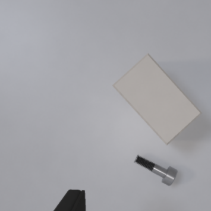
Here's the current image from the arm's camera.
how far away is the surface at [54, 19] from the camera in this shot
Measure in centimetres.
~25.0 centimetres

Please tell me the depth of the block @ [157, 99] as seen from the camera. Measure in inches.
~8.0 inches

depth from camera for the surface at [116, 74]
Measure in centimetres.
~24.5 centimetres

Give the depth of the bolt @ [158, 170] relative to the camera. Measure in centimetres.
~23.2 centimetres

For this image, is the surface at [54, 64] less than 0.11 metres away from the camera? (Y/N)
N

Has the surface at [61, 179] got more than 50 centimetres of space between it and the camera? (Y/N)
N

